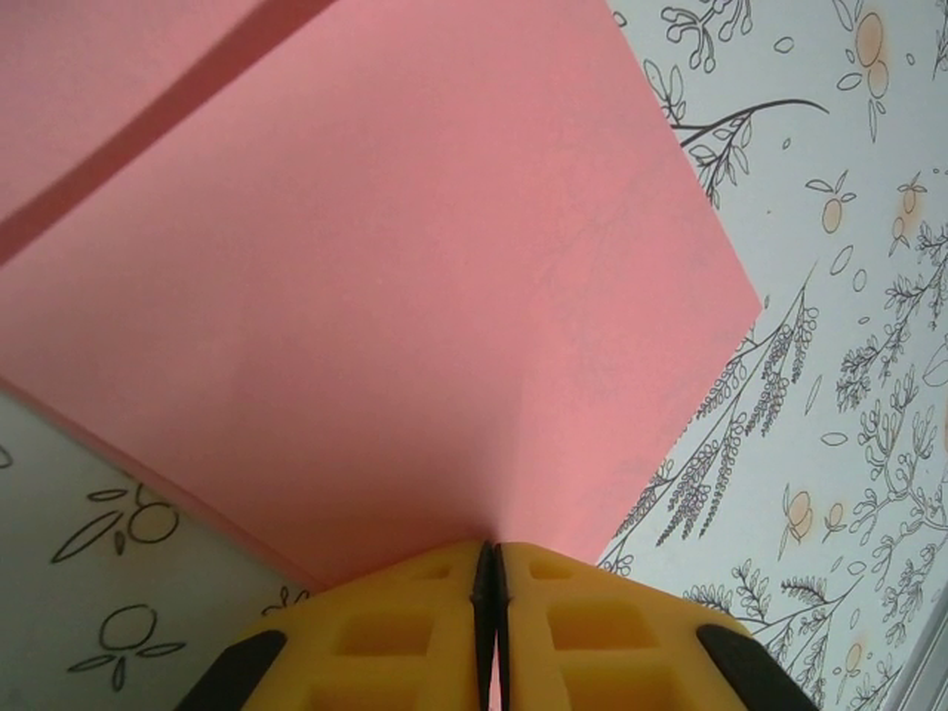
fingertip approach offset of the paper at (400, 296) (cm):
0.6
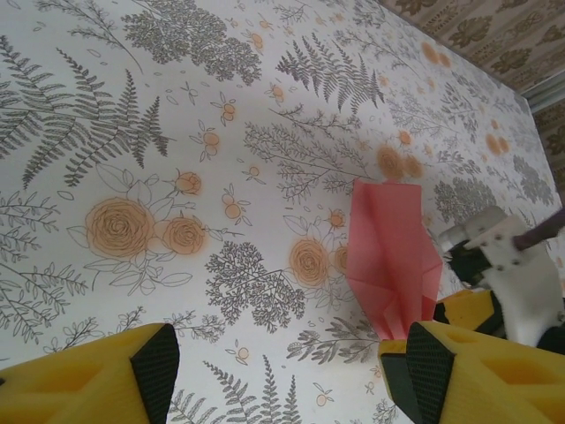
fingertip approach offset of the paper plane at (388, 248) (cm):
20.0
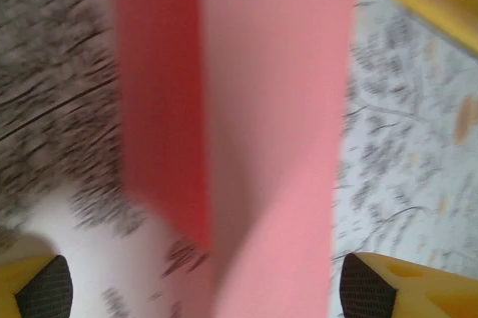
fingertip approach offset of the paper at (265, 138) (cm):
5.4
